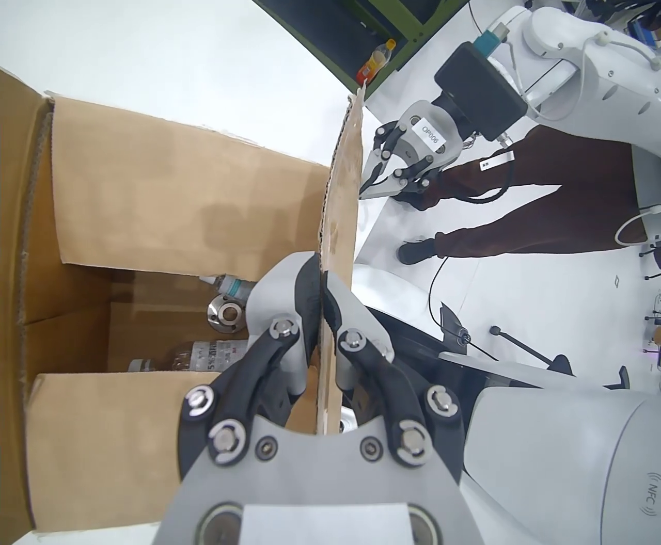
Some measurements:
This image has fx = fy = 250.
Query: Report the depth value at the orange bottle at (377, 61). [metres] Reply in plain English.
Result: Close to 0.894 m.
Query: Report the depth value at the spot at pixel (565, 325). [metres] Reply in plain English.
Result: Close to 1.810 m.
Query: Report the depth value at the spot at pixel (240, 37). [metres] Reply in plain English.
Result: Close to 0.344 m.
